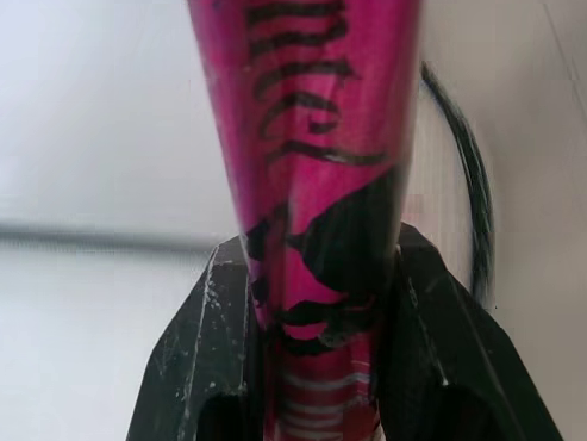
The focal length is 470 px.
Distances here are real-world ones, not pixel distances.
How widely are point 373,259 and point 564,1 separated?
0.395 meters

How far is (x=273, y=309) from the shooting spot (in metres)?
0.064

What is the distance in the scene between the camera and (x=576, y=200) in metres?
0.337

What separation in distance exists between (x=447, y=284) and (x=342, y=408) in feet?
0.080

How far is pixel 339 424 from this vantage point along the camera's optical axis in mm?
73

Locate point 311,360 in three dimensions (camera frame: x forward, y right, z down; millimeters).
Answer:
(67, 2, 20)

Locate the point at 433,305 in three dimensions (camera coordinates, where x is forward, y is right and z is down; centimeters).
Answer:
(6.5, 1.9, 1.2)

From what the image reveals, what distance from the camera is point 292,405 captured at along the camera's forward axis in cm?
7.1

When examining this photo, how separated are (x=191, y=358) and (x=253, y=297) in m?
0.012

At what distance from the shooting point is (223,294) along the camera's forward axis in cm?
6.5

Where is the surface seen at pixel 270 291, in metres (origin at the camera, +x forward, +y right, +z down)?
(0.063, -0.003, 0.009)

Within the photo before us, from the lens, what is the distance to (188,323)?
6.3 cm

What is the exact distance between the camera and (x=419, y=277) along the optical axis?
0.069 m

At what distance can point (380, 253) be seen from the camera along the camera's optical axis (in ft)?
0.207

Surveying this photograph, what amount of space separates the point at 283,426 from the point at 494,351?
33 mm

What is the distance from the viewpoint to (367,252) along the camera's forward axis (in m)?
0.062

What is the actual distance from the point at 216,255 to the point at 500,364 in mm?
41

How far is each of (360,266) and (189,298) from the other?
0.024m
